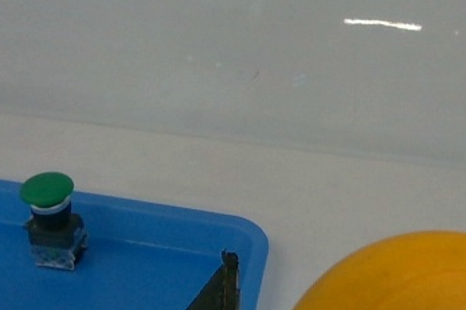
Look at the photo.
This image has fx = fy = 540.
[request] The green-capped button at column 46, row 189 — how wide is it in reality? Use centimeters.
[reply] 3.8 centimeters
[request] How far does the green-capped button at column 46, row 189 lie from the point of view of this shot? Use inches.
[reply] 15.9 inches
